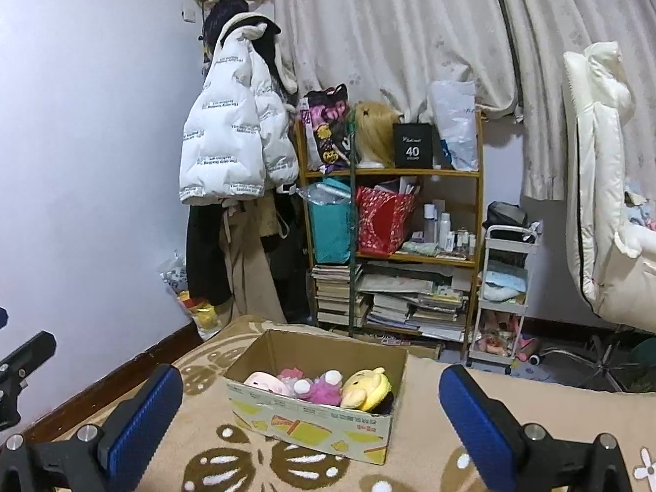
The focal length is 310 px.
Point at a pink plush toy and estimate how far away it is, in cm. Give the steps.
Location: (325, 391)
Edge pixels: (294, 384), (340, 388)
Size in the image = √((340 − 294)² + (388 − 384)²) = 46 px
Actual size ≈ 5.7 cm
Distance = focal length × actual size ÷ size in the image = 310 × 5.7 ÷ 46 = 38.4 cm
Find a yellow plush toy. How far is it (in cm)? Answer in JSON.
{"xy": [366, 389], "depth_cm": 35.2}
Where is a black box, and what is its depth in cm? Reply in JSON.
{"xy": [412, 138], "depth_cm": 95.9}
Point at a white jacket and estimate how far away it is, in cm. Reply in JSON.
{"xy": [239, 152], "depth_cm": 92.9}
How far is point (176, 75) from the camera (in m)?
1.176
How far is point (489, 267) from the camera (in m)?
1.041
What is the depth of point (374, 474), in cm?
35.5
